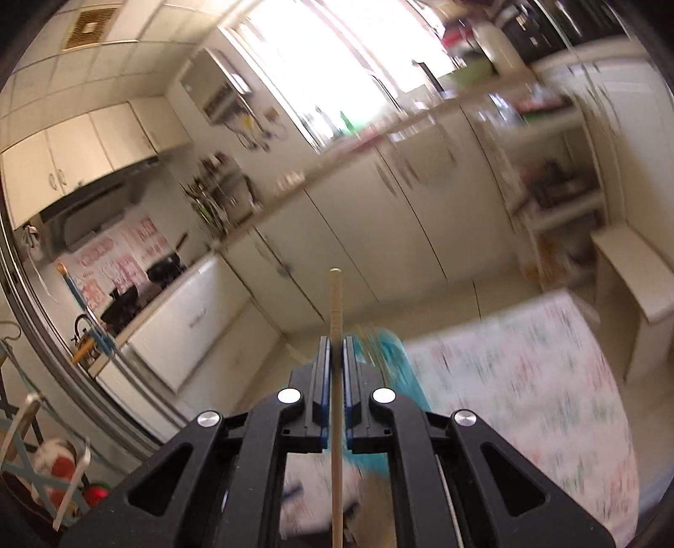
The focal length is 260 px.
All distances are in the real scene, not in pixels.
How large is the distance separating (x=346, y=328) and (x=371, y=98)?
1.358 m

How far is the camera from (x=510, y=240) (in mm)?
917

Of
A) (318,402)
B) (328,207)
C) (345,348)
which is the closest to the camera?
(318,402)

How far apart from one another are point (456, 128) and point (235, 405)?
1.683m

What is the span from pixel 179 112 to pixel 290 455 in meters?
2.348

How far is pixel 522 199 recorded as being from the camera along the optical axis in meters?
0.593

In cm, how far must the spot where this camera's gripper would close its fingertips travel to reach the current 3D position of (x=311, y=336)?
151.0

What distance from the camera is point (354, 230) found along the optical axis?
1141 mm

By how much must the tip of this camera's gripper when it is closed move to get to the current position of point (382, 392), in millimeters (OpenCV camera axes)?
(14, 1, -47)

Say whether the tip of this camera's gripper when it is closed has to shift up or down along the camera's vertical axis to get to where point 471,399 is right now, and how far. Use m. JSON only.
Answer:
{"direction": "down", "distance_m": 0.119}

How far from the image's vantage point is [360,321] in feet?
4.683

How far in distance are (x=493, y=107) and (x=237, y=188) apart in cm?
168.3

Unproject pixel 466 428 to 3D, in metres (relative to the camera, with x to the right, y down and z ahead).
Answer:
(0.038, 0.043, 0.060)

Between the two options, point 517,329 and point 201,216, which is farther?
point 201,216

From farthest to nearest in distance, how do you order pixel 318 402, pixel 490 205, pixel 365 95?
pixel 365 95 > pixel 490 205 > pixel 318 402

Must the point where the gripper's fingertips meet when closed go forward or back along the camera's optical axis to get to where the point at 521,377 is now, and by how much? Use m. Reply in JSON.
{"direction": "forward", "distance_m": 0.128}

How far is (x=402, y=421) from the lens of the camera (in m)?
0.067

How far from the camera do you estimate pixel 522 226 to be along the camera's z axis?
75.5 centimetres

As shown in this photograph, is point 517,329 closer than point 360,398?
No

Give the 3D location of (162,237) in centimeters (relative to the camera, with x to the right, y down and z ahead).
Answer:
(-137.1, -35.2, 168.1)

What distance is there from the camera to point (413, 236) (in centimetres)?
106.6

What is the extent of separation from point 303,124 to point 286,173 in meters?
0.355

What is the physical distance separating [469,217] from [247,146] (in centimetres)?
149.7

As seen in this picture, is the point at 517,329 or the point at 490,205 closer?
the point at 517,329

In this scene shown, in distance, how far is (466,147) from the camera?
780 mm

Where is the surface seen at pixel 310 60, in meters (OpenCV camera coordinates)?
(-0.166, -1.389, 1.177)

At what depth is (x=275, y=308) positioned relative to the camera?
5.238 feet
